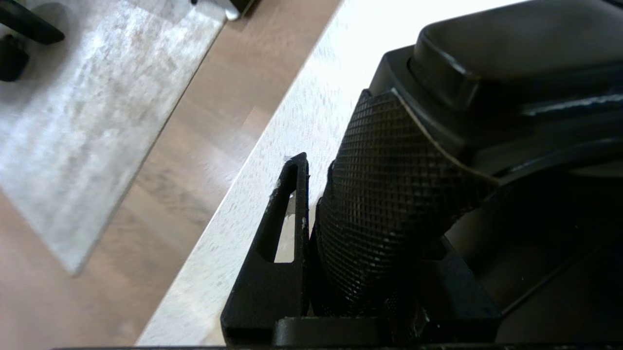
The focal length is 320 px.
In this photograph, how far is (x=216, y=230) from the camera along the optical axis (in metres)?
0.38

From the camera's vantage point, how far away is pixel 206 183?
4.873ft

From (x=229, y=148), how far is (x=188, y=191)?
293 millimetres

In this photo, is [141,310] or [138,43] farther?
[138,43]

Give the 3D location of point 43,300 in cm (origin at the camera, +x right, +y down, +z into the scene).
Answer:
(-145.3, 66.3, 169.8)

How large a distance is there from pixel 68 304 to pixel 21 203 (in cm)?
76.7

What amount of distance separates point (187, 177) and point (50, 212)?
0.97 metres

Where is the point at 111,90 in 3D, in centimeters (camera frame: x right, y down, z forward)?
(-118.4, -52.4, 185.1)

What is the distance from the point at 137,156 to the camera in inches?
65.84

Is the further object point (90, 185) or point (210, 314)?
point (90, 185)

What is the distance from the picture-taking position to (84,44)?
2027 mm

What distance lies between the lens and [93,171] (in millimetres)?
1757

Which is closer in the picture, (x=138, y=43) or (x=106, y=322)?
(x=106, y=322)

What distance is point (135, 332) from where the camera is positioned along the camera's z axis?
4.676ft

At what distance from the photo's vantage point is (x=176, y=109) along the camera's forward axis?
1.65 meters

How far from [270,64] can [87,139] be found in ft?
3.97

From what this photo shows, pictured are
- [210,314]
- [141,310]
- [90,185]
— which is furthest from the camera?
[90,185]

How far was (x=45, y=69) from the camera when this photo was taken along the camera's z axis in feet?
6.92

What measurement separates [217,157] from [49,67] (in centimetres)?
158.4

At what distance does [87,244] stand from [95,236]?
6.4 cm

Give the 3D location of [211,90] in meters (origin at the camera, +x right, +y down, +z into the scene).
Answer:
(-0.505, -0.447, 1.585)

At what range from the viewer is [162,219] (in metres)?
1.53

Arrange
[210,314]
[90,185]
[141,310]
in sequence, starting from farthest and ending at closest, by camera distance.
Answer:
[90,185] > [141,310] > [210,314]
